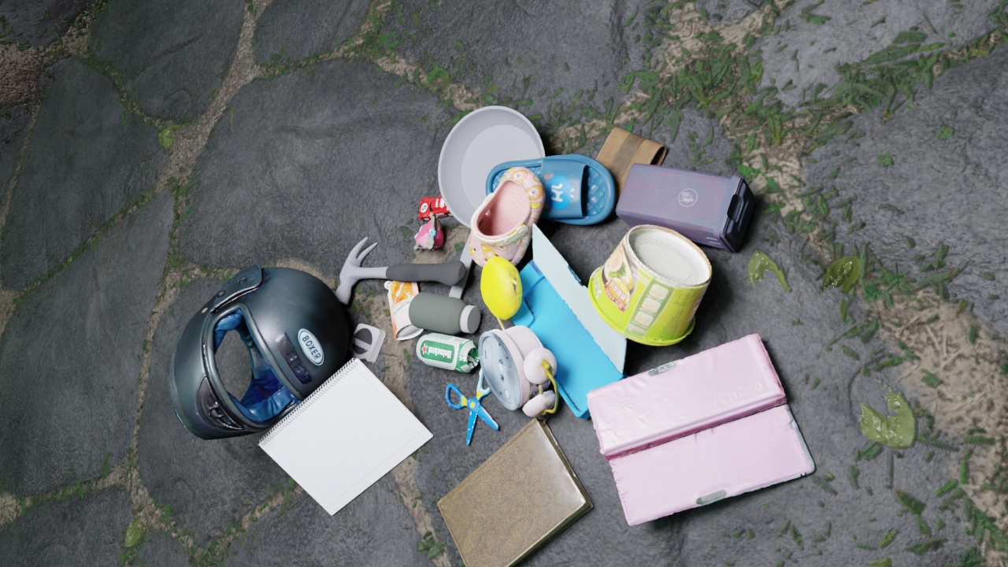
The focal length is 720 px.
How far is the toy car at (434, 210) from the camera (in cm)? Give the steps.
Edge pixels: (418, 212), (450, 212)
True span ≈ 5.7 cm
Span in the image = 450 − 418 = 32 px
Depth = focal length × true span ÷ span in the image = 720 × 5.7 ÷ 32 = 128.2 cm
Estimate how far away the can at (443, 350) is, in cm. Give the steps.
Edge pixels: (415, 346), (478, 358)
True span ≈ 10.2 cm
Span in the image = √((478 − 415)² + (358 − 346)²) = 64 px
Depth = focal length × true span ÷ span in the image = 720 × 10.2 ÷ 64 = 114.7 cm
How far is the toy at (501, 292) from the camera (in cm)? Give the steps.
Edge pixels: (493, 255), (507, 320)
True span ≈ 9.7 cm
Span in the image = √((507 − 493)² + (320 − 255)²) = 66 px
Depth = focal length × true span ÷ span in the image = 720 × 9.7 ÷ 66 = 105.8 cm
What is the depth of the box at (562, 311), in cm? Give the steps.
Edge pixels: (535, 226), (587, 418)
True span ≈ 28.2 cm
Span in the image = √((587 − 535)² + (418 − 226)²) = 199 px
Depth = focal length × true span ÷ span in the image = 720 × 28.2 ÷ 199 = 102.0 cm
